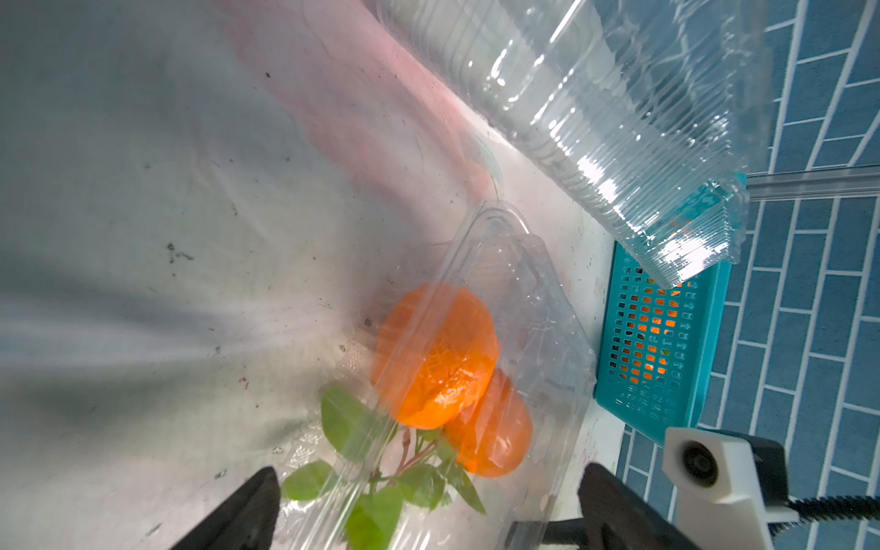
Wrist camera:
Question: If I add a logo on one half, which half keeps it off the part of the container at pixel 661,325, right or left?
Answer: left

Question: Suppose two copies of the container at pixel 661,325 slid sideways at the same speed in opposite directions. Which way, left or right, is the one that exits the photo last going?
Answer: left

